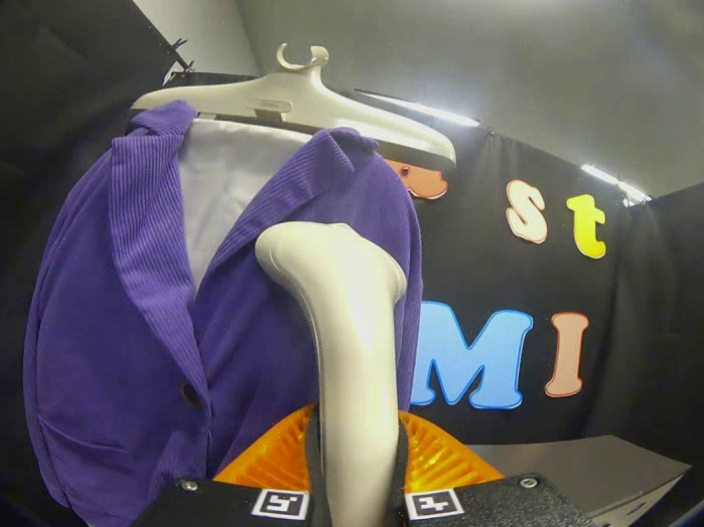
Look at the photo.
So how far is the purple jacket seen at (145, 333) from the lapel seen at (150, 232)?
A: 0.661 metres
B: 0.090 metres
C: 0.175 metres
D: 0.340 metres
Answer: B
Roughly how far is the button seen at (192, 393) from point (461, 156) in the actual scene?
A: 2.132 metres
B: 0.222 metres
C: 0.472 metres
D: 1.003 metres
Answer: D
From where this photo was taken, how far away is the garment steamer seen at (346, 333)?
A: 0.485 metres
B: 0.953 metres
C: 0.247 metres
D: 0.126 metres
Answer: D
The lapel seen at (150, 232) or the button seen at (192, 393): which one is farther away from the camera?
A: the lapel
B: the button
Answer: A
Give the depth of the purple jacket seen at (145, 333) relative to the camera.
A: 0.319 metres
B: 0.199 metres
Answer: B
